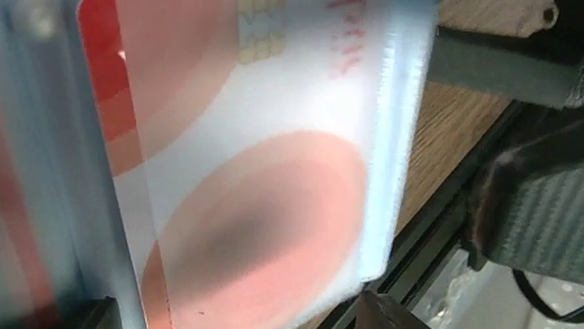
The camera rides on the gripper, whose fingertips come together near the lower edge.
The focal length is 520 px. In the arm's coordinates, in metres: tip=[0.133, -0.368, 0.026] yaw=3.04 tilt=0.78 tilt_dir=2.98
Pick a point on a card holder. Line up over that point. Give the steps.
Card holder: at (153, 112)
Spot straight below the gripper: (207, 302)
Offset right in the image ≈ -0.007 m
Offset up in the image ≈ 0.043 m
Image right, in the arm's axes = (cos(yaw), sin(yaw)) = (cos(3.04), sin(3.04)) = (-0.995, 0.101)
Image up, in the arm's axes = (-sin(yaw), cos(yaw)) = (-0.101, -0.995)
Move = offset right × image right + offset up × image up = -0.007 × (-0.995, 0.101) + 0.043 × (-0.101, -0.995) = (0.003, -0.043) m
Target = tip + move = (0.133, -0.368) + (0.003, -0.043) = (0.136, -0.411) m
Length of the move = √(0.003² + (-0.043)²) = 0.043 m
Already lined up (within 0.02 m)? 0.043 ≥ 0.02, so no
